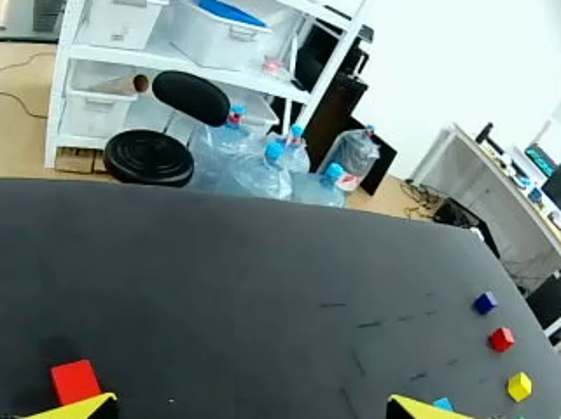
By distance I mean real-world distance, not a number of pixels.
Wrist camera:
| point 205,35 ↔ point 278,414 distance | 1.37 m |
| range to point 364,7 | 1.39 m |
| point-to-point distance point 109,123–point 168,318 | 1.31 m |
| which nearer point 168,318 vs point 205,35 | point 168,318 |
| depth of point 278,414 | 0.28 m |
| point 109,123 camera depth | 1.37 m |
| sensor-to-point 453,96 distance | 2.53 m |
| point 352,154 observed depth | 2.07 m |
